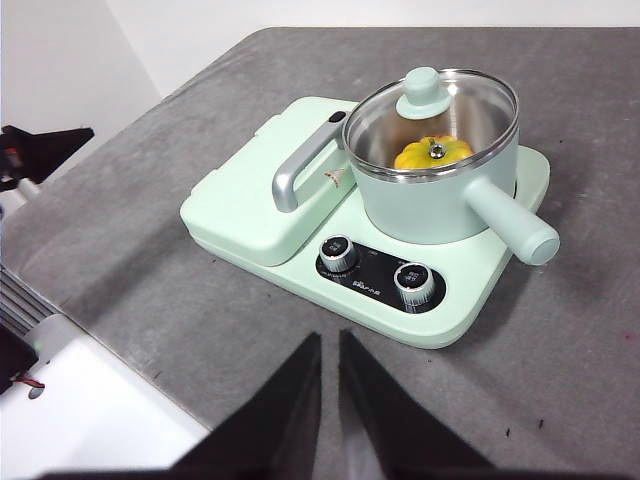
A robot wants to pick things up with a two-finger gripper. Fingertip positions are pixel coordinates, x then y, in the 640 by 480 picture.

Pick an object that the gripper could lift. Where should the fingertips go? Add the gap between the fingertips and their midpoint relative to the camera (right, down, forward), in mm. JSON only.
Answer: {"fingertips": [[310, 249], [363, 275]], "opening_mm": 70, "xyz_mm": [7, 23, 440]}

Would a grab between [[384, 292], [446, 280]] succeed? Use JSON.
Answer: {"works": true}

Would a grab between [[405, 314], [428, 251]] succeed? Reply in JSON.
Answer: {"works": false, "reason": "blocked"}

